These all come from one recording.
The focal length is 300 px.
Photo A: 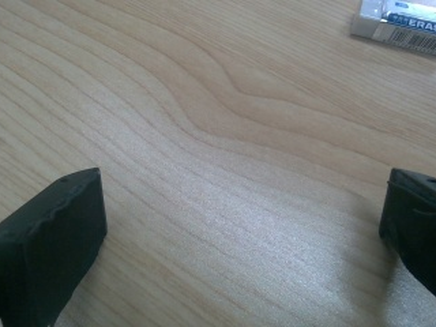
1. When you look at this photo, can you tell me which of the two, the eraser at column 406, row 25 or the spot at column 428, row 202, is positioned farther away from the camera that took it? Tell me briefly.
The eraser at column 406, row 25 is more distant.
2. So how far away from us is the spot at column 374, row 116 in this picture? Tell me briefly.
Estimated at 119 millimetres.
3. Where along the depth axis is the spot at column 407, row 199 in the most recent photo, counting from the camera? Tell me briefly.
76 millimetres, roughly.
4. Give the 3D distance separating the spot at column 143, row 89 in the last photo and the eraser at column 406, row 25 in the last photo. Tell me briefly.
Close to 117 millimetres.
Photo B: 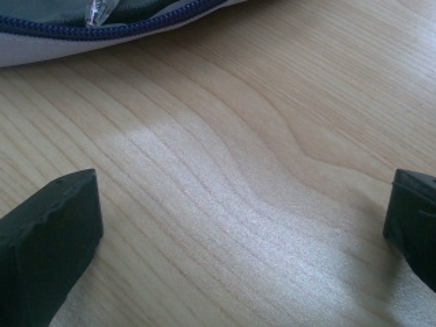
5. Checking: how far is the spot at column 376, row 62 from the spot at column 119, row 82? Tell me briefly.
Around 112 millimetres, point to point.
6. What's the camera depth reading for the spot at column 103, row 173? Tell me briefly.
105 millimetres from the camera.
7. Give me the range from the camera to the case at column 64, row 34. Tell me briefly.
I'd estimate 99 millimetres.
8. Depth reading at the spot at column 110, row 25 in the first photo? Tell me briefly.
Looks like 143 millimetres.
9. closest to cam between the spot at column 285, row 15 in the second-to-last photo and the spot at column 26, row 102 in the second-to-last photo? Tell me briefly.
Going with the spot at column 26, row 102 in the second-to-last photo.
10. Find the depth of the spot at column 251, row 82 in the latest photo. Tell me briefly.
About 124 millimetres.
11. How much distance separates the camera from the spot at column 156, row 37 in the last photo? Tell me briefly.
That's 136 millimetres.
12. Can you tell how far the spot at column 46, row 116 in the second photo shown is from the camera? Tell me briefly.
Estimated at 116 millimetres.
